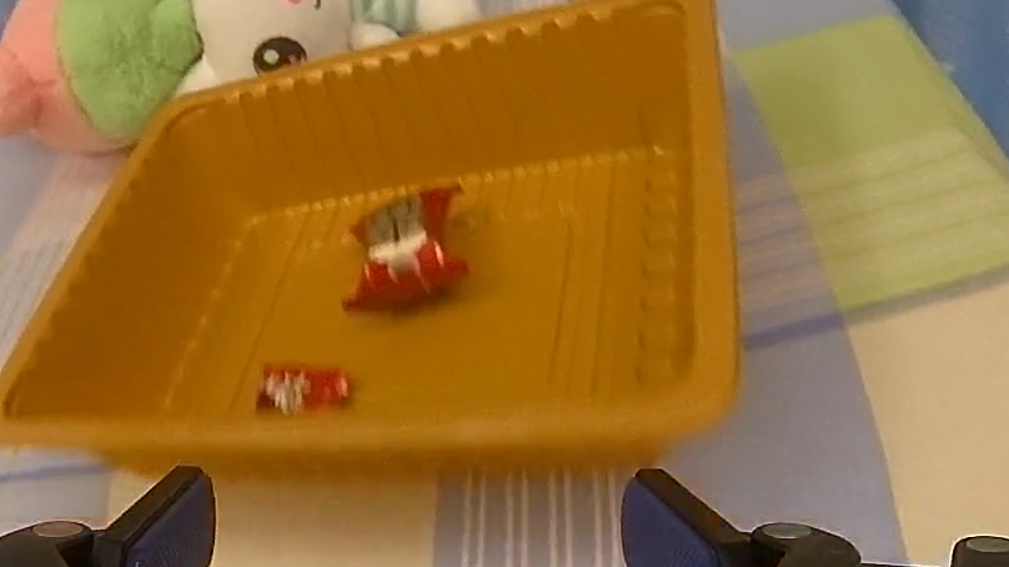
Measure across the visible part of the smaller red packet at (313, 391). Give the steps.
Physical span ~ 3.6 cm
Opposite edges: (259, 391), (352, 391)
Span in pixels = 352 - 259 = 93 px
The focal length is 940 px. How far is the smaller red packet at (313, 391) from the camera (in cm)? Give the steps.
Distance = focal length * physical span / span in pixels = 940 * 3.6 / 93 = 36.4 cm
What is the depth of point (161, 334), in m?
0.411
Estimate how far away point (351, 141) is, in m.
0.437
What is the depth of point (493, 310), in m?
0.366
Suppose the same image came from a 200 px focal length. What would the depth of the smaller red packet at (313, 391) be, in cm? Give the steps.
Distance = focal length * physical span / span in pixels = 200 * 3.6 / 93 = 7.7 cm
